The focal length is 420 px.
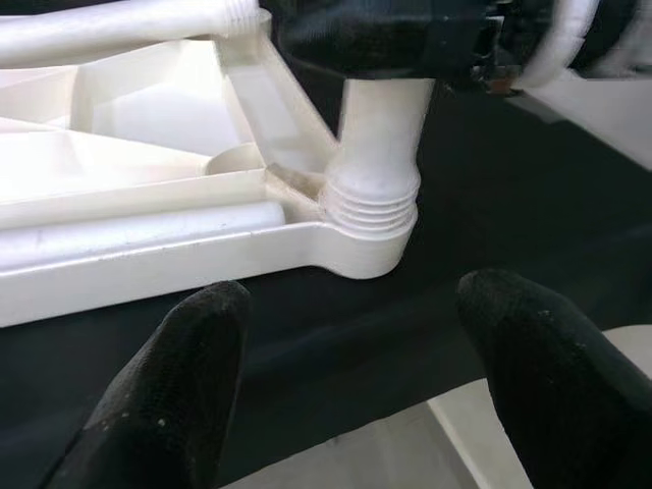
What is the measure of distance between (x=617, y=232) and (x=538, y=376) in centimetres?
27.4

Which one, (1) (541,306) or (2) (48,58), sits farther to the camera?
(2) (48,58)

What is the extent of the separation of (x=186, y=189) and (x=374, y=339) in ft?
0.422

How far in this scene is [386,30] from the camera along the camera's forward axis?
124 mm

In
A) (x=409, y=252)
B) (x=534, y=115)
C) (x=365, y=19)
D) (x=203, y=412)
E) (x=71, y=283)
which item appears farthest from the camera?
(x=534, y=115)

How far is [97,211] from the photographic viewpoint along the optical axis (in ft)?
0.679

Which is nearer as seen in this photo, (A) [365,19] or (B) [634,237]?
(A) [365,19]

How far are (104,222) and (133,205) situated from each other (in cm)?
2.1

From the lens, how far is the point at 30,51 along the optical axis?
0.312 metres

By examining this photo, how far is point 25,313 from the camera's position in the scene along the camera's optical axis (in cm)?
18.8

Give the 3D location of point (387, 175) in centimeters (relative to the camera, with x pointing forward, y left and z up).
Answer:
(18.9, -2.6, 3.1)

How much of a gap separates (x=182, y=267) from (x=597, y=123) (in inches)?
15.52

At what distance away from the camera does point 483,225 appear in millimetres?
278

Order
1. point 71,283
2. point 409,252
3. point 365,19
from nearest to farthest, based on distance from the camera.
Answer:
point 365,19 < point 71,283 < point 409,252

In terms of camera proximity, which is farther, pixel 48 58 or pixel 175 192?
pixel 48 58

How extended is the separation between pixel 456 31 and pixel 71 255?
7.14 inches

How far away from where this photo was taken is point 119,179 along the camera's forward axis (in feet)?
0.777

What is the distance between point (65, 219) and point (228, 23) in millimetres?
246

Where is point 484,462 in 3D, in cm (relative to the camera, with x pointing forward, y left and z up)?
(63.9, -23.9, -34.1)

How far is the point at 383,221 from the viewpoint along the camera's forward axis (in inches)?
7.93

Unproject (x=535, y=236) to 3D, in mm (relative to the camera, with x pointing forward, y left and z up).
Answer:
(277, -137, 5)

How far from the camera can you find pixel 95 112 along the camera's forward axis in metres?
0.307

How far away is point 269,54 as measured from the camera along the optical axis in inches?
14.74
